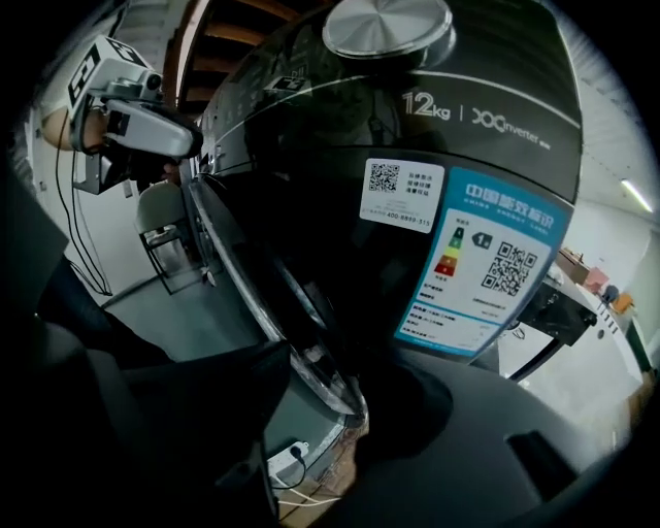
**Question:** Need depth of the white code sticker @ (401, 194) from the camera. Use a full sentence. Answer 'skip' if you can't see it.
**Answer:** From where the picture was taken, the white code sticker @ (401, 194) is about 68 millimeters away.

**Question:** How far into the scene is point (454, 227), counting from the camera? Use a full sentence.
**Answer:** The image puts point (454, 227) at a depth of 60 millimeters.

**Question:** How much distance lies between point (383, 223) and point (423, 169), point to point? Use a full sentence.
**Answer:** The actual distance between point (383, 223) and point (423, 169) is close to 33 millimeters.

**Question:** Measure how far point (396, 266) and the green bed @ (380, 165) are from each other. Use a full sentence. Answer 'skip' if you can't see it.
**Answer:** skip

